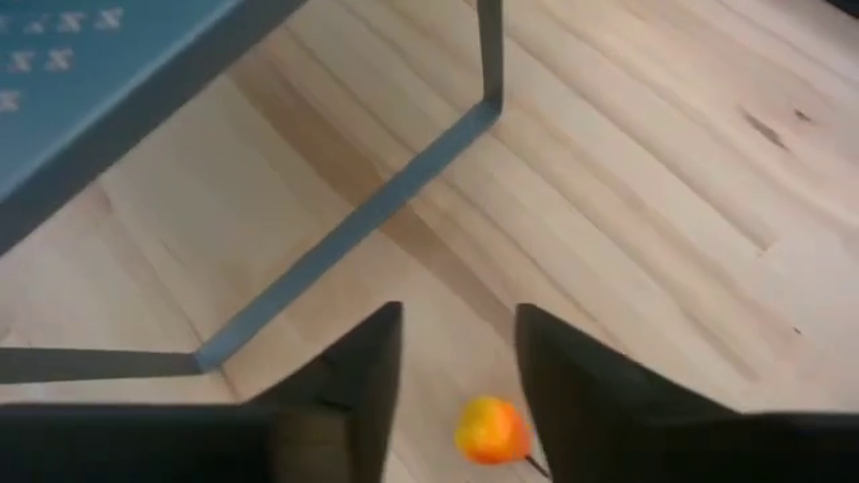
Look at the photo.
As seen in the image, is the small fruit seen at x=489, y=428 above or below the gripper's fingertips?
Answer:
below
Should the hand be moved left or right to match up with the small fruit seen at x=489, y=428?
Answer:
right
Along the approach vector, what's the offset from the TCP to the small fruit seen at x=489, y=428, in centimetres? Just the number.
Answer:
5.4
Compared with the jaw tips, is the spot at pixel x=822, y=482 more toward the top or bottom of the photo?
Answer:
bottom
